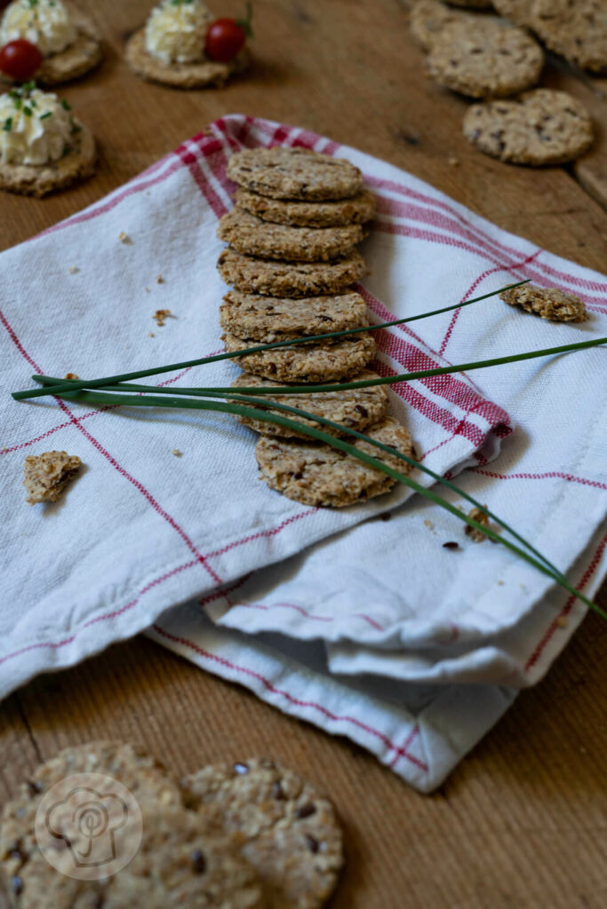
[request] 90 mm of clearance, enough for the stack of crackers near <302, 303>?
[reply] Yep
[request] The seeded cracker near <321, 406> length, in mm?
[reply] 53 mm
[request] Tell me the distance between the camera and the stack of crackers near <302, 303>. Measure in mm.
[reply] 420 mm
